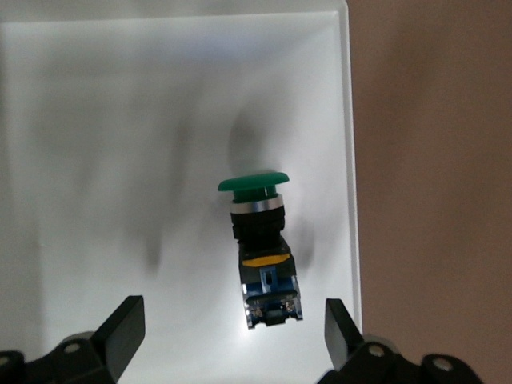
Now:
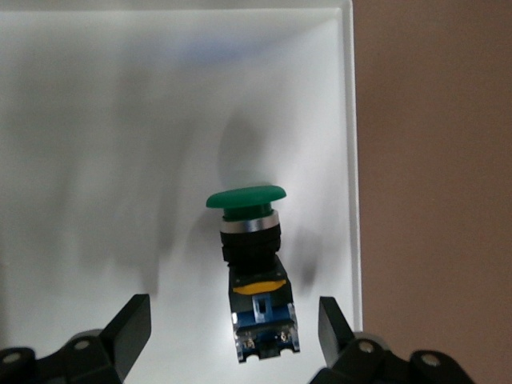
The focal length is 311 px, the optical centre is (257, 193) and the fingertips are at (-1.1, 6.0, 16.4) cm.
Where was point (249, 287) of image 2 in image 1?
[257, 260]
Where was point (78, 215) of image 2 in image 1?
[97, 201]
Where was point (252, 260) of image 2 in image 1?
[259, 237]
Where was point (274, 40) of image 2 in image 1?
[274, 44]
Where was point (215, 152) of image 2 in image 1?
[223, 143]
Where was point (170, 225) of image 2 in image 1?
[185, 208]
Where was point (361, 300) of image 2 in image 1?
[359, 283]
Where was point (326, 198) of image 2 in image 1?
[327, 184]
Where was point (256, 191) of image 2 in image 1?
[262, 176]
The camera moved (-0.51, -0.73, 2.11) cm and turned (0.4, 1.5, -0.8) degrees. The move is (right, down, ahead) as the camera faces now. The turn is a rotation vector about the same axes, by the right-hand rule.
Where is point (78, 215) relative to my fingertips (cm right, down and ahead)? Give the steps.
In image 1: (97, 201)
Lens distortion: small
Without the rotation = (97, 201) rotated by (-0.4, -1.5, 0.8) degrees = (86, 201)
Shift in y = 201 - 215 = -14 px
Pixels from centre = 201 - 193 = 8 px
Depth = (focal length * move down - pixels from centre * move ahead) / shift = (311 * (-0.73) - 8 * 2.11) / (-14) = (-227.03 - 16.88) / (-14) = -243.91 / (-14) = 17.4 cm
Right of the camera = (x - centre x) * depth / focal length = (78 - 257) * 17.4 / 311 = -10.0 cm
Down from the camera = (y - centre y) * depth / focal length = (215 - 193) * 17.4 / 311 = 1.2 cm
From the fingertips = (right, down, depth) - fingertips = (-10.0, 1.2, 17.4) - (-1.1, 6.0, 16.4) = (-8.9, -4.8, 1.0) cm
Between the fingers? no
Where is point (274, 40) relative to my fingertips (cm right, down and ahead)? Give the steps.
In image 1: (274, 44)
Lens distortion: small
Without the rotation = (274, 44) rotated by (-0.4, -1.5, 0.8) degrees = (268, 47)
Shift in y = 47 - 40 = 7 px, too small to triangulate
Depth: about 16.9 cm
Right of the camera = (x - centre x) * depth / focal length = (274 - 257) * 16.9 / 311 = 0.9 cm
Down from the camera = (y - centre y) * depth / focal length = (40 - 193) * 16.9 / 311 = -8.3 cm
From the fingertips = (right, down, depth) - fingertips = (0.9, -8.3, 16.9) - (-1.1, 6.0, 16.4) = (2.0, -14.3, 0.5) cm
Between the fingers? no
